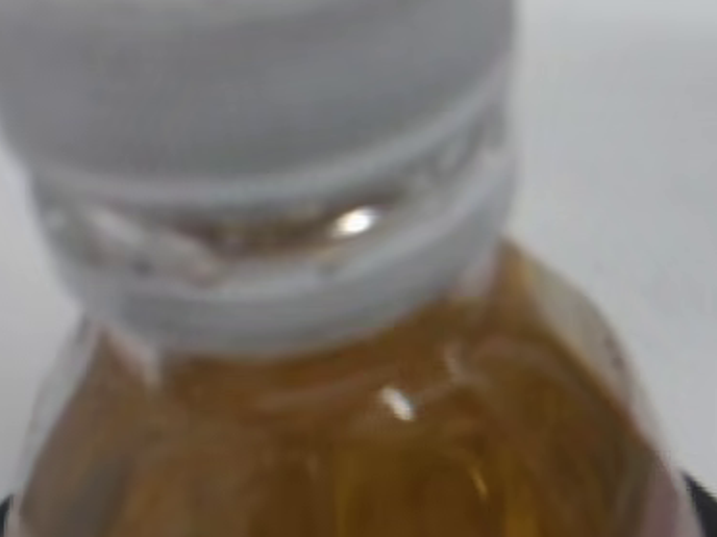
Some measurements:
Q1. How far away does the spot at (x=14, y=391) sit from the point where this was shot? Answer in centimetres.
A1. 30.5 cm.

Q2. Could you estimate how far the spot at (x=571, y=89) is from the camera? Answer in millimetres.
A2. 368 mm.

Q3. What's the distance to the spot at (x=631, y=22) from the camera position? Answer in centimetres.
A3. 39.2 cm.

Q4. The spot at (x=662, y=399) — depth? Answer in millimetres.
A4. 266 mm.

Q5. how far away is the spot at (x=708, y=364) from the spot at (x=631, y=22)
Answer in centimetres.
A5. 17.7 cm.

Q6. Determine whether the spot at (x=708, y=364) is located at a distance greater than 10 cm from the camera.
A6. Yes.

